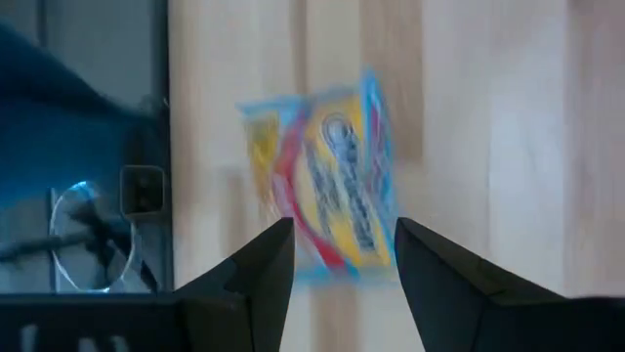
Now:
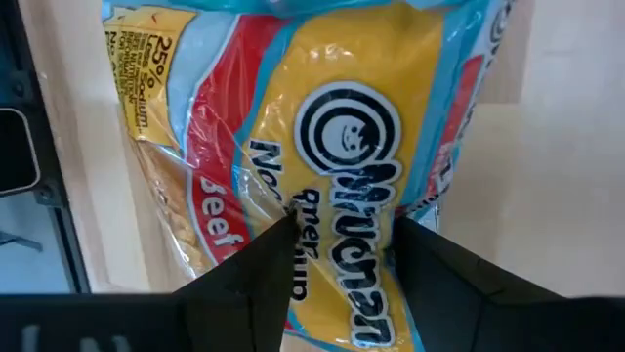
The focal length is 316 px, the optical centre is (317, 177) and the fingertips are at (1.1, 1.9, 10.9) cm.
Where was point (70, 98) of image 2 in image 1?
[192, 167]
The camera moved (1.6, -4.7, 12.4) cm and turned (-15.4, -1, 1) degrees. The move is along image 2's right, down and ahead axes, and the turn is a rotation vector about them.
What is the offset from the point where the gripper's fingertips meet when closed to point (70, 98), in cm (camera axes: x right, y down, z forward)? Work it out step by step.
Same point in image 1: (192, 167)
Lens distortion: small
Corrected for the turn = (192, 167) rotated by (15.4, 1, -1) degrees = (192, 82)
Disparity in x = 192 - 70 = 122 px
Pixels from centre = 192 - 317 = -125 px
Depth = (focal length × move right - pixels from centre × move ahead) / disparity = (316 × 1.6 - (-125) × 12.4) / 122 = (505.6 - (-1550)) / 122 = 2055.6 / 122 = 16.8 cm
Right of the camera ≈ -13.3 cm
Down from the camera ≈ -4.3 cm
From the fingertips = (right, down, depth) - fingertips = (-13.3, -4.3, 16.8) - (1.1, 1.9, 10.9) = (-14.4, -6.2, 5.9) cm
Between the fingers? no
